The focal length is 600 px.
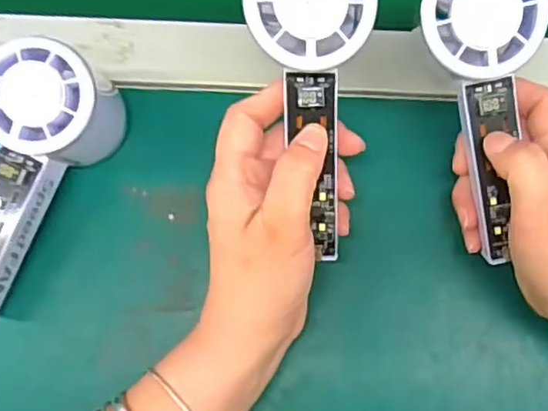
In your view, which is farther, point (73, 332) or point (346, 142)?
point (73, 332)

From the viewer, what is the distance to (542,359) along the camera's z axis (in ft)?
1.084

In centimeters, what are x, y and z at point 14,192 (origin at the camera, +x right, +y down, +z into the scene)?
(-13.3, -0.5, 33.6)

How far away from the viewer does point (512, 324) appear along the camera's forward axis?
0.336 meters

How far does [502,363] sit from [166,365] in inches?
7.49

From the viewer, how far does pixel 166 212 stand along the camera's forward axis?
14.43 inches

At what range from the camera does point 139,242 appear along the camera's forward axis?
36.8 cm

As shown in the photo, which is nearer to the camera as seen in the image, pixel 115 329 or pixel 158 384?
pixel 158 384

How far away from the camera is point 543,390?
32.8 centimetres

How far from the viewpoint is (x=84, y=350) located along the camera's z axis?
36.7 centimetres

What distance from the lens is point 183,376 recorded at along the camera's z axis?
0.963 feet

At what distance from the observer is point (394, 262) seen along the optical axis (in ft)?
1.155

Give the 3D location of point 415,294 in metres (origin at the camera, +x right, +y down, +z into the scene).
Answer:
(0.085, 0.053, 0.347)

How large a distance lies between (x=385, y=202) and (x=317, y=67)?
0.348ft

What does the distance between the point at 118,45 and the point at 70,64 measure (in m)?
0.070

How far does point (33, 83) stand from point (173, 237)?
0.107 meters

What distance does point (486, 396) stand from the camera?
1.084 feet

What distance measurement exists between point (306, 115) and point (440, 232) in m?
0.114

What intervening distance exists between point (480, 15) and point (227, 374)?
20.6 cm

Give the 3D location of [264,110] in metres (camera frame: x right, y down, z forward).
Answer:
(-0.003, -0.048, 0.320)

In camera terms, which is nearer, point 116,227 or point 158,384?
point 158,384
